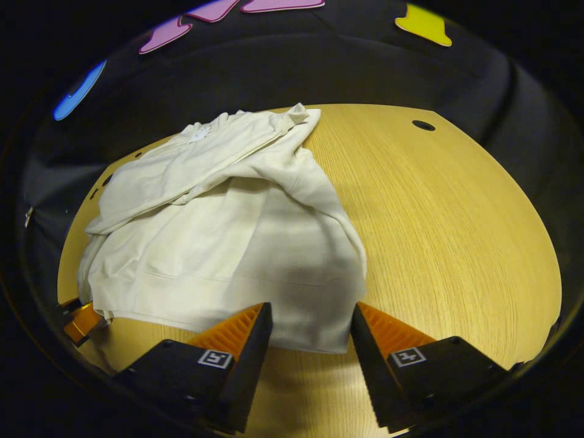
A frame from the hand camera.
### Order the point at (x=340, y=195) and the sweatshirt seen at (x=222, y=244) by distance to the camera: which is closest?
the sweatshirt seen at (x=222, y=244)

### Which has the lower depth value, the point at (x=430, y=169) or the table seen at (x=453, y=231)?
the table seen at (x=453, y=231)

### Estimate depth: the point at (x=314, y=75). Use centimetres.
33cm

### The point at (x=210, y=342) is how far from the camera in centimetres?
8cm

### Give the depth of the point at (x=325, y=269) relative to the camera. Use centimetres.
16cm

